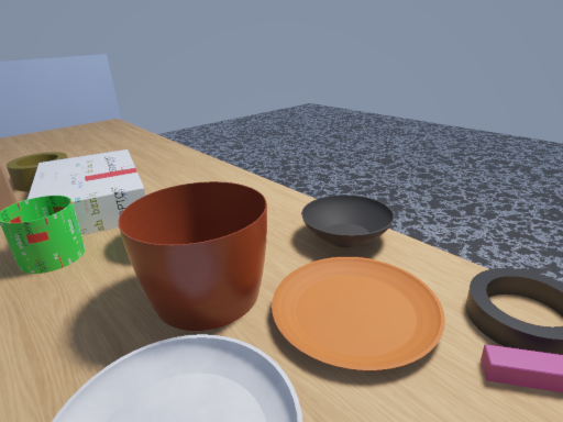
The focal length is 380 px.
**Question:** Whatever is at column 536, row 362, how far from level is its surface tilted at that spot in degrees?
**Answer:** 0

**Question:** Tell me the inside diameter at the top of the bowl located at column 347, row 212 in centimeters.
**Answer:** 12.2

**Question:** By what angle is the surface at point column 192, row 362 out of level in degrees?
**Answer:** 31

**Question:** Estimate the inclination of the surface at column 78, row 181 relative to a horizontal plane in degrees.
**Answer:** 0

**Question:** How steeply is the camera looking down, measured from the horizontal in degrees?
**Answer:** 26

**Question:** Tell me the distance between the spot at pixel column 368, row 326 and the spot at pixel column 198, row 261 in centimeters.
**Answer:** 17.9

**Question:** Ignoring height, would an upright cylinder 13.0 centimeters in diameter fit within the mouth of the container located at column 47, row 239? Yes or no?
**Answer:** no

